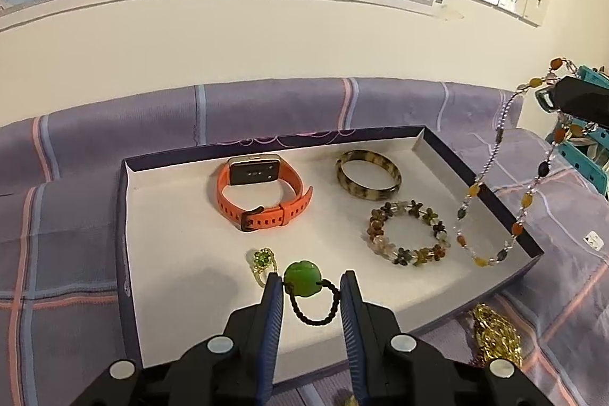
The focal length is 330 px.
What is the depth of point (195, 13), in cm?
25.5
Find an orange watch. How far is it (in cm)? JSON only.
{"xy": [254, 167], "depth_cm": 25.6}
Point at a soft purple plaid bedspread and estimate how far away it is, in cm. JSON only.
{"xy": [30, 220], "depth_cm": 19.1}
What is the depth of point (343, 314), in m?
0.10
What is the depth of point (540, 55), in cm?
49.8
